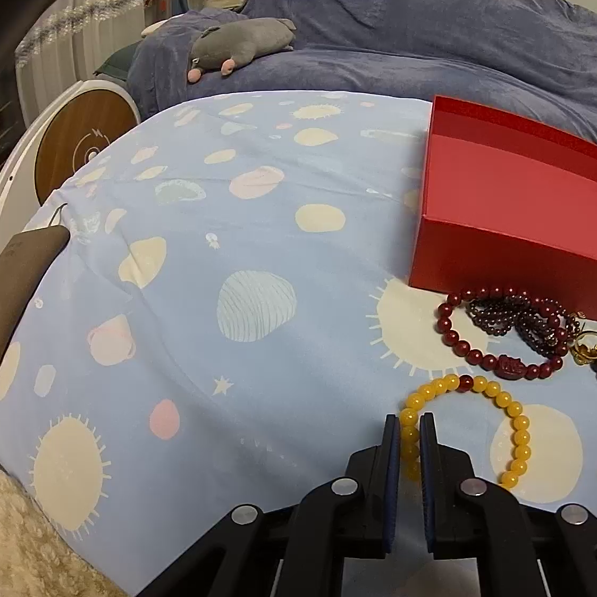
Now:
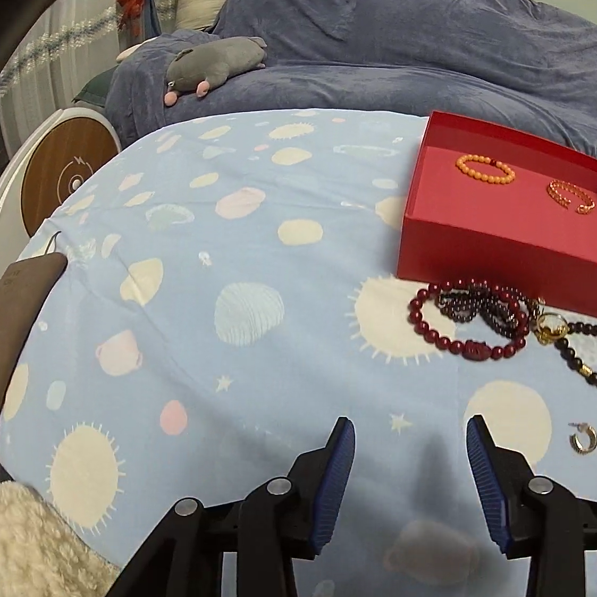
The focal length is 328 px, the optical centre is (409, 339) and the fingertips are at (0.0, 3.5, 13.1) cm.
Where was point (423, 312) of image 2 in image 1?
[453, 320]
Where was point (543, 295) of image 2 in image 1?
[582, 309]
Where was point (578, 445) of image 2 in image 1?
out of view
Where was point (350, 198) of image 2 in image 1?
[376, 185]
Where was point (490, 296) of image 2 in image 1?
[528, 309]
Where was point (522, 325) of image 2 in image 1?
[561, 343]
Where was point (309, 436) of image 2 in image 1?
[317, 456]
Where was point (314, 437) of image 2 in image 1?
[323, 457]
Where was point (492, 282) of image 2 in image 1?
[531, 293]
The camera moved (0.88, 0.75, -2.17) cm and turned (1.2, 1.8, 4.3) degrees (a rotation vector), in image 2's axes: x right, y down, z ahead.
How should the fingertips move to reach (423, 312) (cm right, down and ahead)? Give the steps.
Match in image 1: (453, 320)
Lens distortion: small
Without the rotation = (453, 320) rotated by (-1.2, -1.8, -4.3) degrees = (441, 324)
Shift in x = 441 - 423 = 18 px
Pixels from centre = 441 - 409 = 32 px
Depth = (focal length * move right - pixels from centre * move ahead) / shift = (328 * 0.88 - 32 * (-2.17)) / 18 = (288.64 - (-69.44)) / 18 = 358.08 / 18 = 19.9 cm
Right of the camera = (x - centre x) * depth / focal length = (423 - 409) * 19.9 / 328 = 0.8 cm
Down from the camera = (y - centre y) * depth / focal length = (312 - 339) * 19.9 / 328 = -1.6 cm
From the fingertips = (right, down, depth) - fingertips = (0.8, -1.6, 19.9) - (0.0, 3.5, 13.1) = (0.8, -5.1, 6.8) cm
Between the fingers? no
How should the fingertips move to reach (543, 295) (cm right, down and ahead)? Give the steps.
Match in image 1: (582, 309)
Lens distortion: too large to triangulate
Estimated depth ≈ 20.4 cm
Right of the camera ≈ 8.9 cm
Down from the camera ≈ -2.9 cm
From the fingertips = (right, down, depth) - fingertips = (8.9, -2.9, 20.4) - (0.0, 3.5, 13.1) = (8.9, -6.4, 7.3) cm
Between the fingers? no
